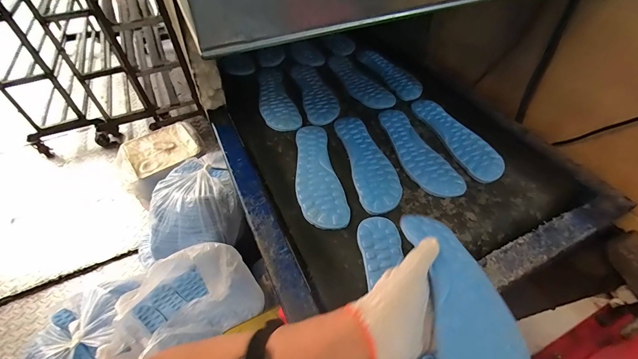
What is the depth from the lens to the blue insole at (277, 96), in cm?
73.2
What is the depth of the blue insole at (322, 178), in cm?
55.8
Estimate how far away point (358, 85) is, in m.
0.768
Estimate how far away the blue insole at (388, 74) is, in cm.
78.8
